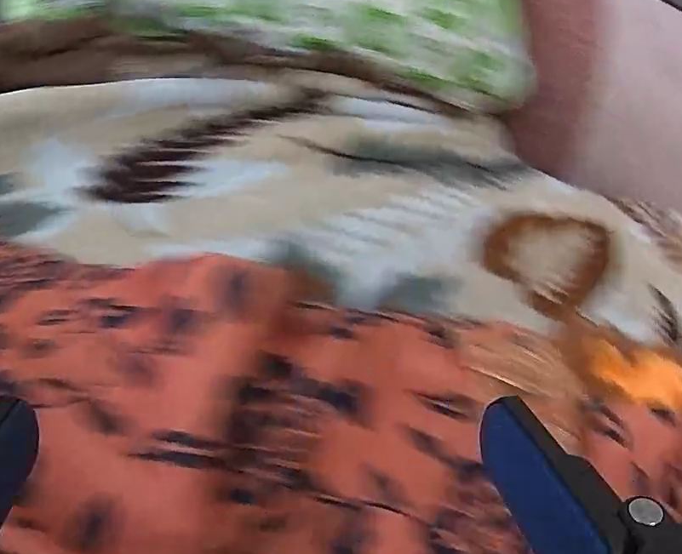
The spot at (280, 391) appears at a camera distance of nine inches.
The camera's distance to the spot at (176, 451) comes out to eight inches.
The z-distance from the camera to the spot at (65, 266) is ten inches.
From where the picture was taken, the spot at (374, 191) is about fifteen inches away.
The spot at (22, 173) and the spot at (555, 178) differ in depth, and the closer of them is the spot at (22, 173).
The spot at (183, 61) sits fifteen inches from the camera.
The distance from the spot at (22, 173) to the spot at (280, 391) is ten inches.
